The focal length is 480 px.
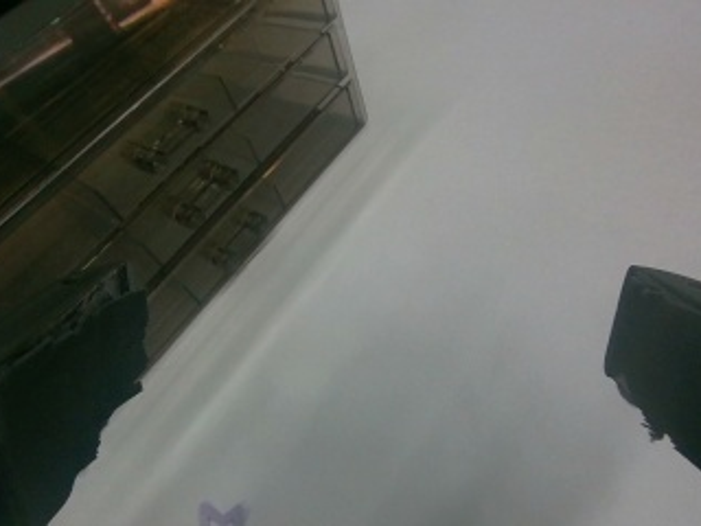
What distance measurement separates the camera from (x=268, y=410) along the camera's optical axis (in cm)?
20.7

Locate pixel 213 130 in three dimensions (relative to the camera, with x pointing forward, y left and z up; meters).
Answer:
(0.210, 0.061, 0.059)

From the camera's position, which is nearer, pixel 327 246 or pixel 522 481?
pixel 522 481

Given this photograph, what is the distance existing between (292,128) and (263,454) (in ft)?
0.523

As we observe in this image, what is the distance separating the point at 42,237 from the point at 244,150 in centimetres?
9.7

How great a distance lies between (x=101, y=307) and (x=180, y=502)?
154mm

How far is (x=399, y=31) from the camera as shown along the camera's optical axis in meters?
0.348

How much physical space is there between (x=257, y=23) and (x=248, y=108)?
1.45 inches

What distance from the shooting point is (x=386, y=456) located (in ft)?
0.611

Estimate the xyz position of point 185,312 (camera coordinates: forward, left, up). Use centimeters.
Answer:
(23.6, 8.3, -2.5)

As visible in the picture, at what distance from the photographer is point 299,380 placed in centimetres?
21.2

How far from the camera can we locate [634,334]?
8.2 cm

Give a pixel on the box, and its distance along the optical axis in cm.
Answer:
[117,165], 18.0 cm

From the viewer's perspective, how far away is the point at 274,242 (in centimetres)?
26.1

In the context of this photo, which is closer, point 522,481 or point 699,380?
point 699,380

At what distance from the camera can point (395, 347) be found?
0.211 m

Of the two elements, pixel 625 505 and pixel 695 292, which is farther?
pixel 625 505

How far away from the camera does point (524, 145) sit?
26.0 centimetres
